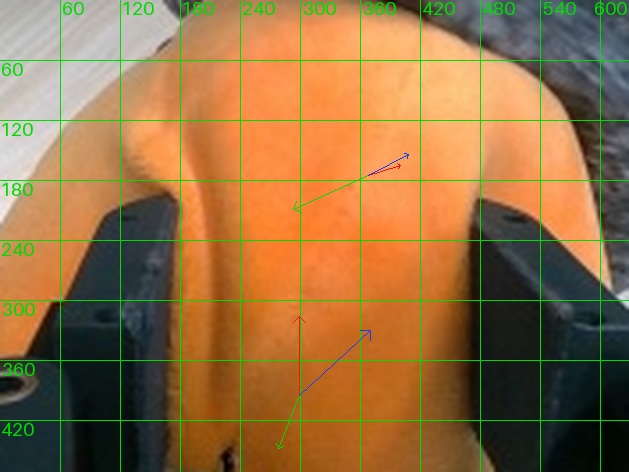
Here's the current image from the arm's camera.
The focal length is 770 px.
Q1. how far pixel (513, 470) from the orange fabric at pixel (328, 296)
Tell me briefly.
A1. Roughly 1.0 in.

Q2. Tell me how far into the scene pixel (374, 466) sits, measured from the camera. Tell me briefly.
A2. It's 3.4 in away.

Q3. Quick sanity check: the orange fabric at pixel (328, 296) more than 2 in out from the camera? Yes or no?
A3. yes

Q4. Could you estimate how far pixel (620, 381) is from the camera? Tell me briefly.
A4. Pixel (620, 381) sits about 2.9 in away.

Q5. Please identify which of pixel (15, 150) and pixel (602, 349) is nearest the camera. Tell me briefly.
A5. Pretty sure it's pixel (602, 349).

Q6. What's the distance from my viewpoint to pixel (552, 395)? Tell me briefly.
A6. It's roughly 2.9 in from the lens.

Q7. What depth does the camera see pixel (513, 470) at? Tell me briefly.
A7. Depth: 3.2 in.

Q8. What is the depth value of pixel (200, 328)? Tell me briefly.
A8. I'd estimate 3.5 in.

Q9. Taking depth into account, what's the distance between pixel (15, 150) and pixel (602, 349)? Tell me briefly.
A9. Close to 8.4 in.

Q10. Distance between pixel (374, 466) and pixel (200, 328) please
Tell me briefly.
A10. Estimated: 1.0 in.

